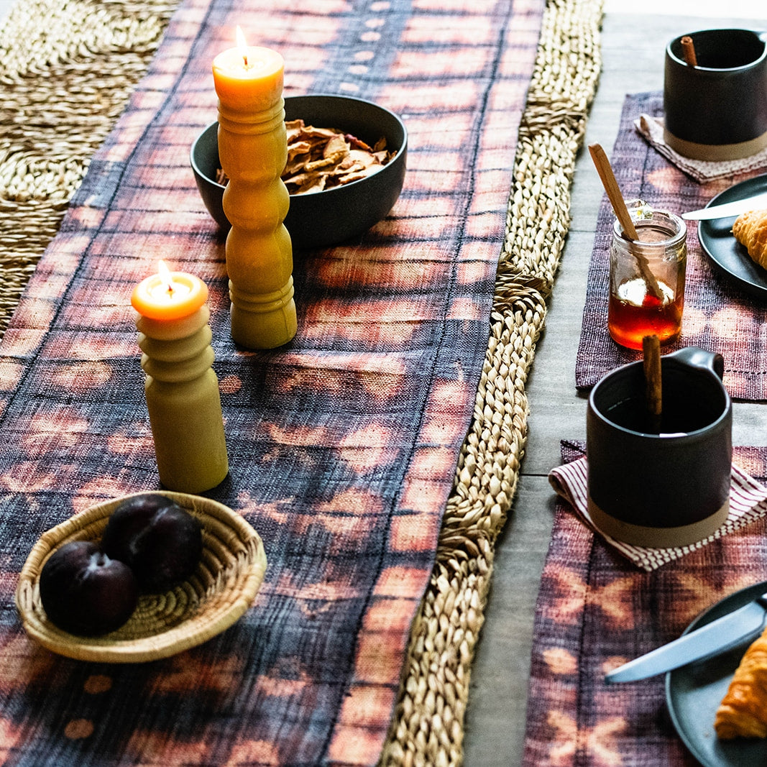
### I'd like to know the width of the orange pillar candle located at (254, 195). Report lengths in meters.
approx. 0.042 meters

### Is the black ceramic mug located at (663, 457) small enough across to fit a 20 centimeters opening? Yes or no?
yes

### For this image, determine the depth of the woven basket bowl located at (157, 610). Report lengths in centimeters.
approx. 96.4 centimeters

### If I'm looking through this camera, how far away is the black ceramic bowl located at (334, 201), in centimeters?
approx. 123.0 centimeters

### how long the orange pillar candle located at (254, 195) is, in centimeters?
approx. 21.5 centimeters

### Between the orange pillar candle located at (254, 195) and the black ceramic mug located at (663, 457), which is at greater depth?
the orange pillar candle

